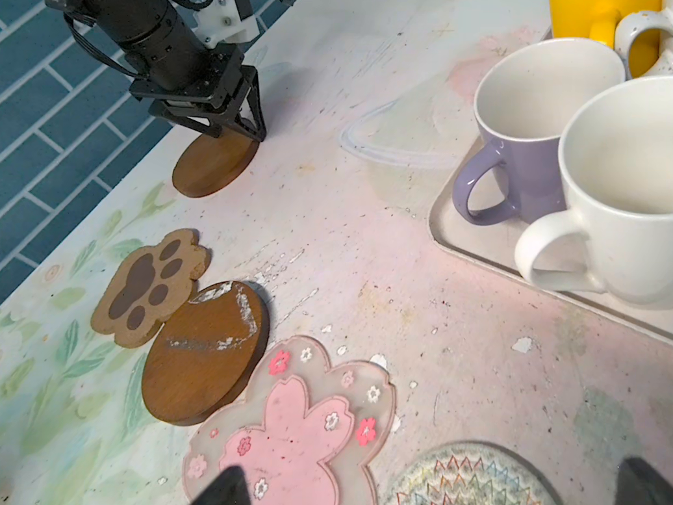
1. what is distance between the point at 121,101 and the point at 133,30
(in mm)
about 311 millimeters
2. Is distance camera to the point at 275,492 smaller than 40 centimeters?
yes
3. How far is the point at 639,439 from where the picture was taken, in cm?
about 20.1 centimeters
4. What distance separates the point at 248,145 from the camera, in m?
about 0.524 meters
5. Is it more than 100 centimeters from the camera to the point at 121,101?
no
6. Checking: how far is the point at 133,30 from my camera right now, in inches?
about 15.4 inches
